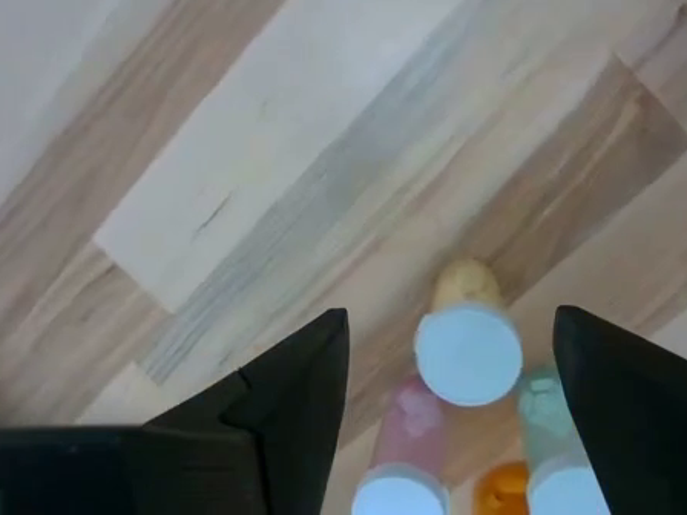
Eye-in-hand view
**In the image seen by the wrist camera, must the arm shift upward or downward to aim at the yellowish bottle at [468, 344]?**
down

**What's the along-axis gap between the gripper tips and the pink bottle at [404, 457] in meters? Leave out the unit.**
0.018

